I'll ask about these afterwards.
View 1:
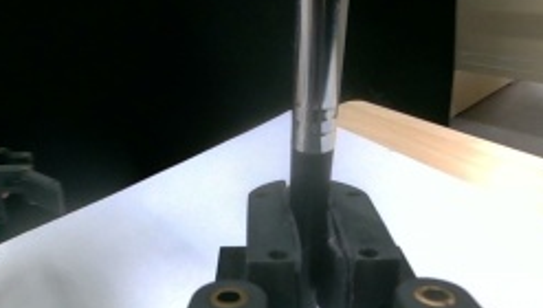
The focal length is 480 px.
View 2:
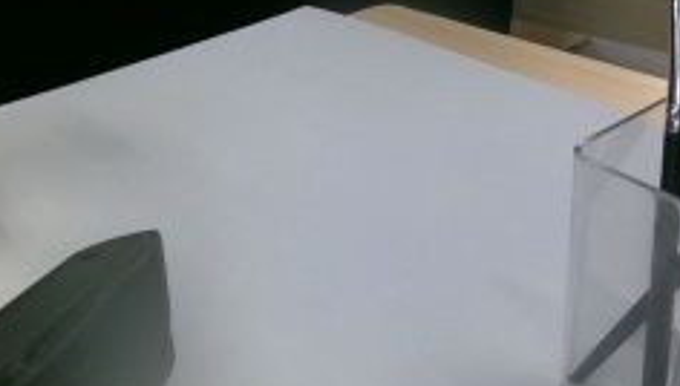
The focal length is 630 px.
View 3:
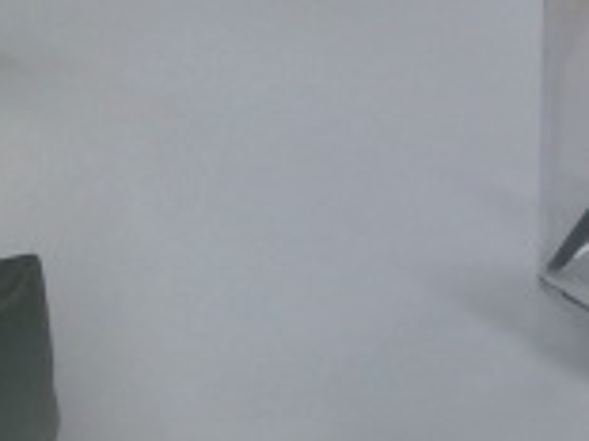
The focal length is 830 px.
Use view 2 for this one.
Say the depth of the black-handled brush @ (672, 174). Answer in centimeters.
18.0 cm.
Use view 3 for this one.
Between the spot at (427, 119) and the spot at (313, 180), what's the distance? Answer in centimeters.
6.3 cm.
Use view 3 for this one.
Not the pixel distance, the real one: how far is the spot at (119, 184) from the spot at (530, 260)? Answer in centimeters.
17.0 cm.
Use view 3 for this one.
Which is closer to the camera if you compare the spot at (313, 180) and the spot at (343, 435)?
The spot at (343, 435).
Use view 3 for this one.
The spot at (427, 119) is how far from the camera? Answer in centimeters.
35.3 cm.
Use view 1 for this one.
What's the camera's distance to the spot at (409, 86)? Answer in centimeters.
136.6 cm.
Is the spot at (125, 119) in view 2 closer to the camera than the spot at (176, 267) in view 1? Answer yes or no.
No.
